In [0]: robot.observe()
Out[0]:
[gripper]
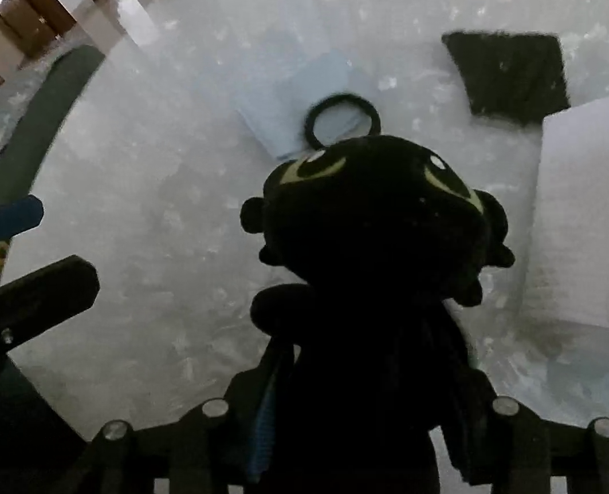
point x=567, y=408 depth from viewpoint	101 millimetres
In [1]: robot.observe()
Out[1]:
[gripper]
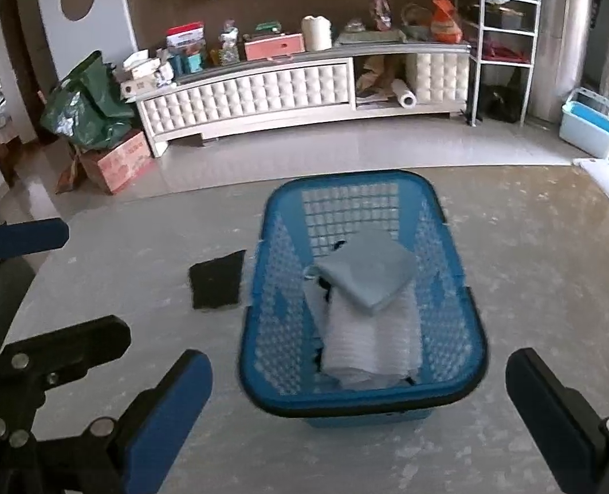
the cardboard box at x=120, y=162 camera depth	1534 millimetres
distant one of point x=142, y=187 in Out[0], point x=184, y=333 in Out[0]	Point x=142, y=187 in Out[0]
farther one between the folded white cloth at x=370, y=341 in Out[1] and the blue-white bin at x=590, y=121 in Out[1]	The blue-white bin
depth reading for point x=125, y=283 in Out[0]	194 millimetres
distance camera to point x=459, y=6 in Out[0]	193 millimetres
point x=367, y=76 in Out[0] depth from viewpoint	189 millimetres
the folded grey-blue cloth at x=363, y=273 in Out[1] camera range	294 millimetres
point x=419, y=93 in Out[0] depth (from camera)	173 millimetres
